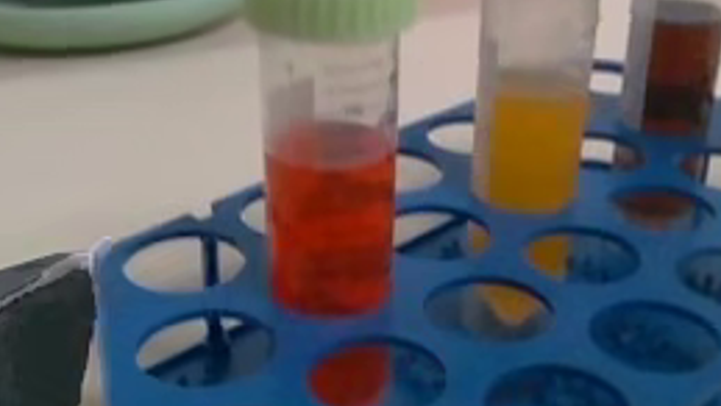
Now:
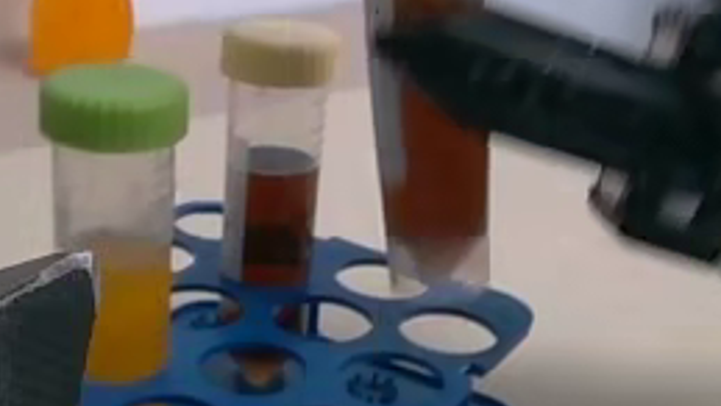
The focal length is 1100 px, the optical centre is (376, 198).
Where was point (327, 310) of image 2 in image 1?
out of view
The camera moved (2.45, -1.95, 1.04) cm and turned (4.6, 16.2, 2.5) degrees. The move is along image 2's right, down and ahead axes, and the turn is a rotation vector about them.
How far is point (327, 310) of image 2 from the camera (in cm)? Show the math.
Same point in image 1: out of view, so can't triangulate
Depth ~ 34.5 cm
